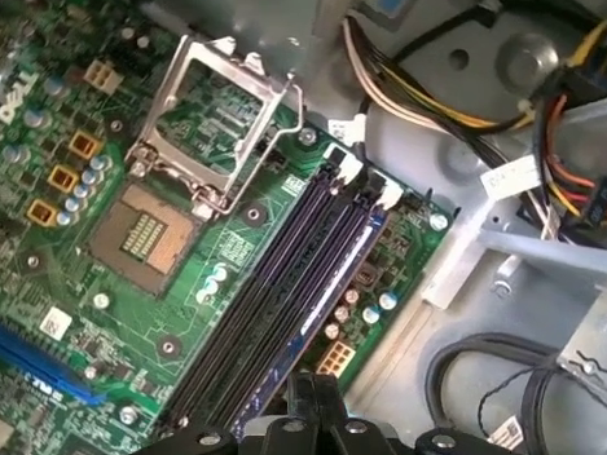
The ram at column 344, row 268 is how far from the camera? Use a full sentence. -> Relative to the camera, the ram at column 344, row 268 sits at a depth of 9.0 in.
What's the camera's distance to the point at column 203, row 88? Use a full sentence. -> Seen from the camera, the point at column 203, row 88 lies at a depth of 9.2 in.
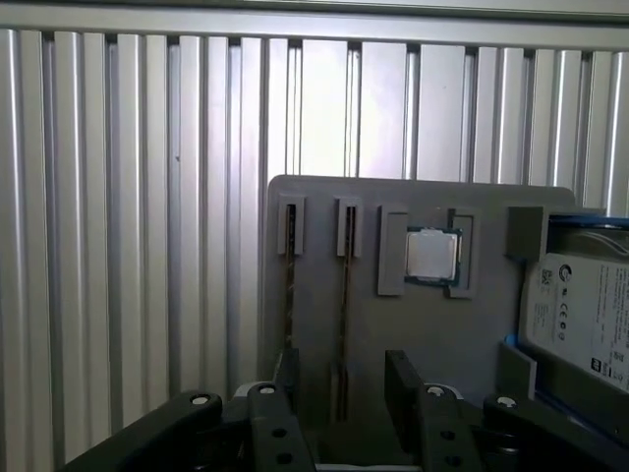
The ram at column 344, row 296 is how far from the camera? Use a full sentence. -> Relative to the camera, the ram at column 344, row 296 sits at a depth of 10.1 in.
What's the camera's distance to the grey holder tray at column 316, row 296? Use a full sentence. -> Seen from the camera, the grey holder tray at column 316, row 296 lies at a depth of 10.1 in.
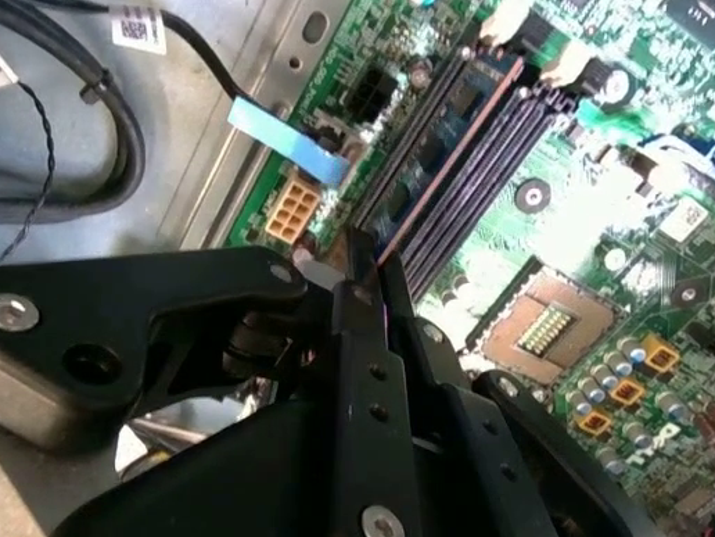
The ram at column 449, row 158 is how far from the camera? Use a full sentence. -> Relative to the camera, the ram at column 449, row 158 sits at a depth of 6.6 in.
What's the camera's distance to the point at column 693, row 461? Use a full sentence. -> Seen from the camera, the point at column 693, row 461 lies at a depth of 9.7 in.
